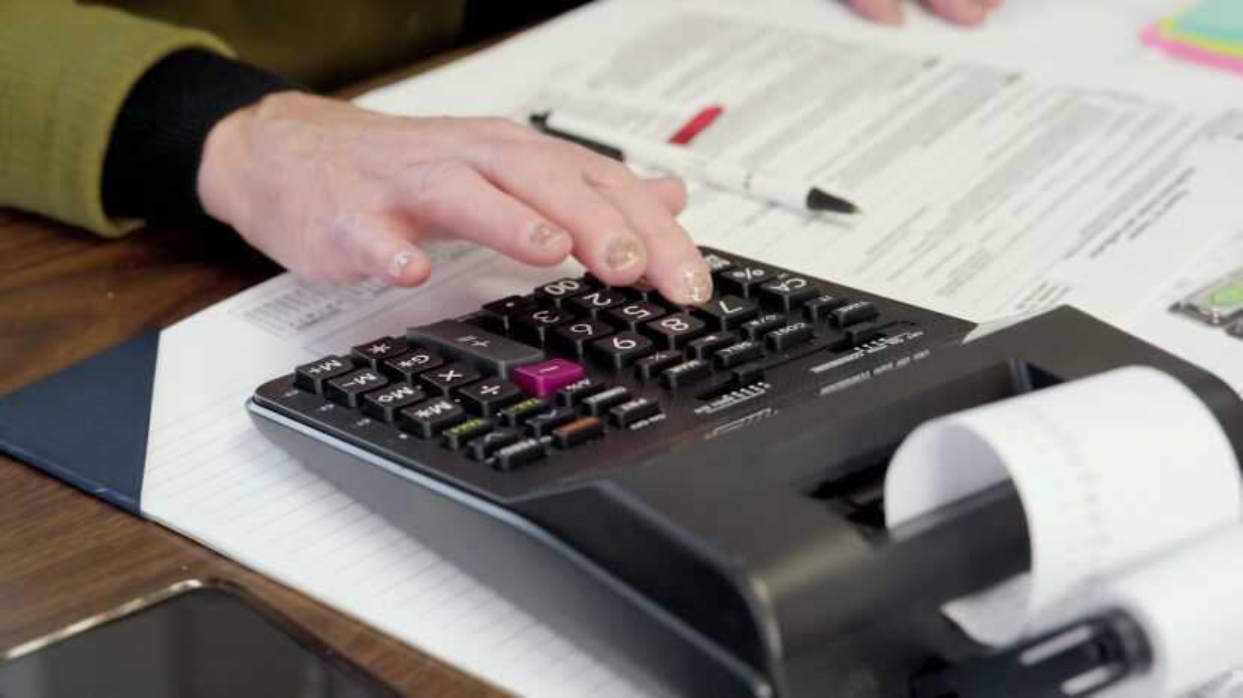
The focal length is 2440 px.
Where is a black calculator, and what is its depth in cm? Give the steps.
Location: (600, 374)
Edge pixels: (265, 410), (971, 326)
Size in pixels = √((971 - 265)² + (410 - 326)²) = 711 px
Physical size ≈ 18.6 cm
Distance = focal length × physical size / size in pixels = 2440 × 18.6 / 711 = 63.8 cm
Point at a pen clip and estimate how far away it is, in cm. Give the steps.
Location: (573, 138)
Edge pixels: (528, 117), (624, 159)
Size in pixels = √((624 - 528)² + (159 - 117)²) = 105 px
Physical size ≈ 3.8 cm
Distance = focal length × physical size / size in pixels = 2440 × 3.8 / 105 = 88.3 cm
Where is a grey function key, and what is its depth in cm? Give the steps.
Location: (474, 346)
Edge pixels: (406, 331), (542, 360)
Size in pixels = √((542 - 406)² + (360 - 331)²) = 139 px
Physical size ≈ 3.7 cm
Distance = focal length × physical size / size in pixels = 2440 × 3.7 / 139 = 64.9 cm
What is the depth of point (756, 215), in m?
0.812
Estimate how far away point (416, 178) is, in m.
0.735
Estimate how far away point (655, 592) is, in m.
0.558
